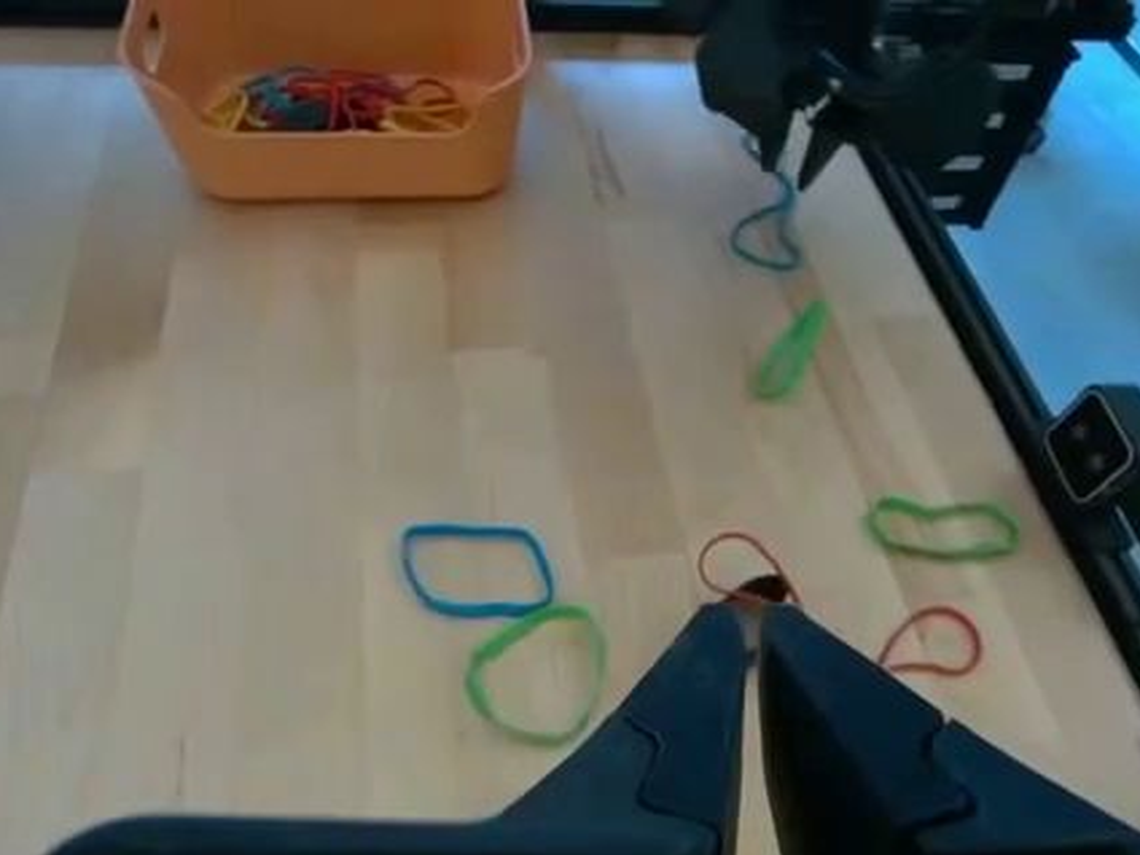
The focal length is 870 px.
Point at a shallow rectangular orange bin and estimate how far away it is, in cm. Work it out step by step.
Position in the image: (321, 135)
Opposite edges: (146, 100), (520, 100)
Size in the image = 520 - 146 = 374 px
Actual size ≈ 18.5 cm
Distance from the camera = focal length * actual size / size in the image = 870 * 18.5 / 374 = 43.0 cm
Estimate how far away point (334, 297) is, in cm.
45.5
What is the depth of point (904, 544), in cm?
41.0
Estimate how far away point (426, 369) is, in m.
0.435
